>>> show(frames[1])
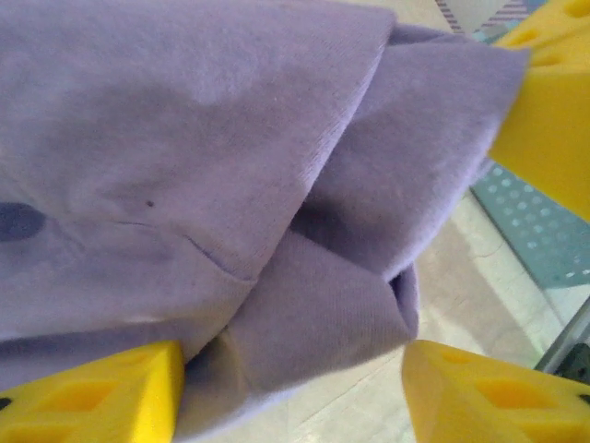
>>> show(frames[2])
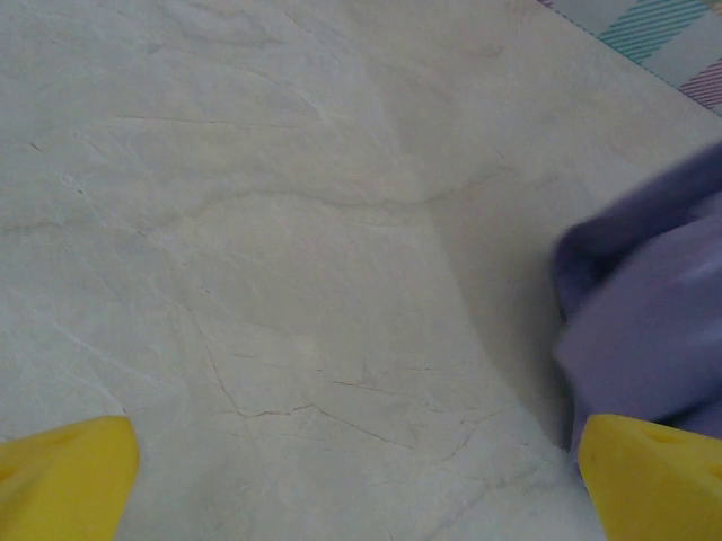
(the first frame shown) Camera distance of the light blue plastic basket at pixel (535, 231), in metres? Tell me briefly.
Looks like 0.381 metres.

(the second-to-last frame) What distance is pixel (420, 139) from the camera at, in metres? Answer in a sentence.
It's 0.068 metres away.

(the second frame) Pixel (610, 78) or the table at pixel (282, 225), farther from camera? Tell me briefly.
Pixel (610, 78), I'd say.

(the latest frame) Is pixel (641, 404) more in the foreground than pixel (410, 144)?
yes

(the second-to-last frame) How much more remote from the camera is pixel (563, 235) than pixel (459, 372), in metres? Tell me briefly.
Something like 0.293 metres.

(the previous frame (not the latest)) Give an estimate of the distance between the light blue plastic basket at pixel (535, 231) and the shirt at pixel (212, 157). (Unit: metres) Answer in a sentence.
I get 0.415 metres.

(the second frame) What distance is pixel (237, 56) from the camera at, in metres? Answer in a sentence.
Its depth is about 0.271 metres.

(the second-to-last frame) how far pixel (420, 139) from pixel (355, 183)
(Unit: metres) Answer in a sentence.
They're about 0.015 metres apart.

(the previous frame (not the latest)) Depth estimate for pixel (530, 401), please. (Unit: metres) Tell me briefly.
0.067 metres.

